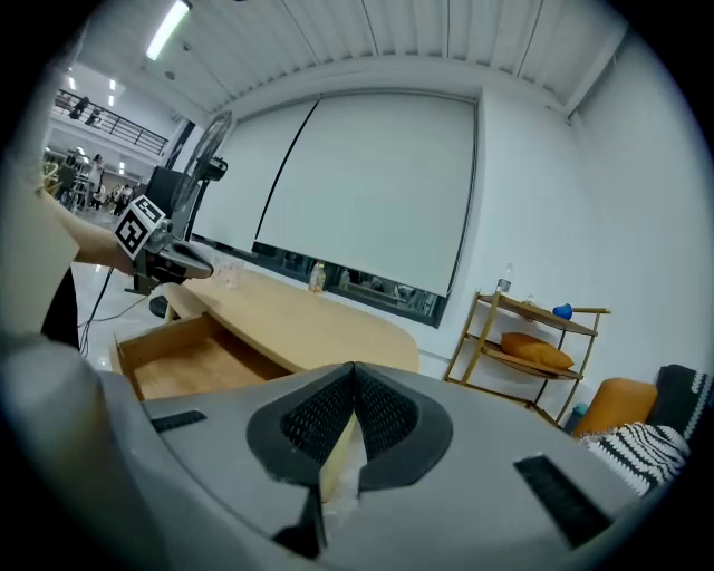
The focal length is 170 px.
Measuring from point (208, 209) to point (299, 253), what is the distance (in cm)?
186.9

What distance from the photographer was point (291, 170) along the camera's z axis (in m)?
1.416

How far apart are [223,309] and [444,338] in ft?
3.230

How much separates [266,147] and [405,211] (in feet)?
6.143

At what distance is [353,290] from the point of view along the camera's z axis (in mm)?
1352

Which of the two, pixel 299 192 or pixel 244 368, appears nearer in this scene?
pixel 244 368

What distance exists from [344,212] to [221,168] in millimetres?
953

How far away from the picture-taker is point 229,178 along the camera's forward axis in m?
1.712

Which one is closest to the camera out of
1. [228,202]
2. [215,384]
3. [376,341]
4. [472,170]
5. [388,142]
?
[215,384]

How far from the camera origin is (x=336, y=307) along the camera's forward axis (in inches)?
26.21

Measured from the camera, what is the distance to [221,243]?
1691 mm

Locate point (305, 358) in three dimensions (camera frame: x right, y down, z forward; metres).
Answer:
(-0.082, 0.119, 0.242)

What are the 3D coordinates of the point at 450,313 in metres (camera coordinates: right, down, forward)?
(0.561, 0.195, 0.941)

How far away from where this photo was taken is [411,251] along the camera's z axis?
3.694 ft

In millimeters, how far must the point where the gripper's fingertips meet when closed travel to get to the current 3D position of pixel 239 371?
316

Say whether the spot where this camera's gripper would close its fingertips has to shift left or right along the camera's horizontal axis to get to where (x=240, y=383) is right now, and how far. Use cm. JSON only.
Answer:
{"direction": "left", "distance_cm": 21.8}

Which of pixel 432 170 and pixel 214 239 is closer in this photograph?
pixel 432 170

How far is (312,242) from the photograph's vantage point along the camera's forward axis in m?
1.321

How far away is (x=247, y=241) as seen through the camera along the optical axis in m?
1.526

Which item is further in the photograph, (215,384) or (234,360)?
(234,360)

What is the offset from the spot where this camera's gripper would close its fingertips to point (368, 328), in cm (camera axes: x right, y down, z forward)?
(4.0, 9.0, 39.9)

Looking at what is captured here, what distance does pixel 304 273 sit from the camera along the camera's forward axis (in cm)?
144.1

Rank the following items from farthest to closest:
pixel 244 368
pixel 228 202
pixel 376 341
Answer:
pixel 228 202 > pixel 376 341 > pixel 244 368

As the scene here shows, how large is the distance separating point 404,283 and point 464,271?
1.309ft

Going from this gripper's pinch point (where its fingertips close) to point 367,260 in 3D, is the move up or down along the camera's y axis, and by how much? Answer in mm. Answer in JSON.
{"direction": "up", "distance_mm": 209}

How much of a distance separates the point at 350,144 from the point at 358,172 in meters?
0.345

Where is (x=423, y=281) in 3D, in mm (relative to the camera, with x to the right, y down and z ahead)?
(445, -3, 1099)
